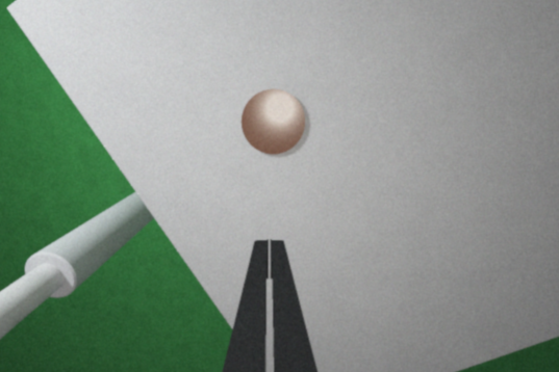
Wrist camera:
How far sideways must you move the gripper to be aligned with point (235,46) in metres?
left 0.045
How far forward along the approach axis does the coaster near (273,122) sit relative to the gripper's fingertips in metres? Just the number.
0.296
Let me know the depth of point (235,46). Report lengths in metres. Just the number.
0.400
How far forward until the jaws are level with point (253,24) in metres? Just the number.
0.313
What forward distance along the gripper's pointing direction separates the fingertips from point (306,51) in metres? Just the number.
0.306
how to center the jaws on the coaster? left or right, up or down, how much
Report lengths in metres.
right 0.007, up 0.017
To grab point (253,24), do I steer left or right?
left
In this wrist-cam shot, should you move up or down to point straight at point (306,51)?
up
